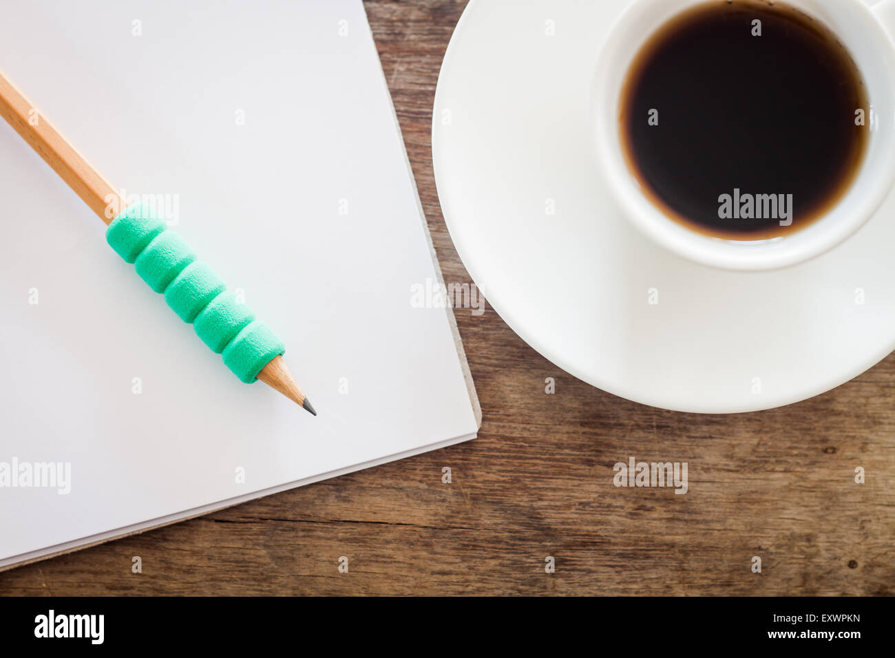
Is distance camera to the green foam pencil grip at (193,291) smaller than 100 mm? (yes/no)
No.

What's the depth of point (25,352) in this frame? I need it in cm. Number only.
18.8

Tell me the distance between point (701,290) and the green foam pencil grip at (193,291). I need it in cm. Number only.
9.7

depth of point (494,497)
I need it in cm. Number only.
19.2

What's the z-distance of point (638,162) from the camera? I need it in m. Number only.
0.161

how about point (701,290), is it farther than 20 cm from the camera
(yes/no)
No.

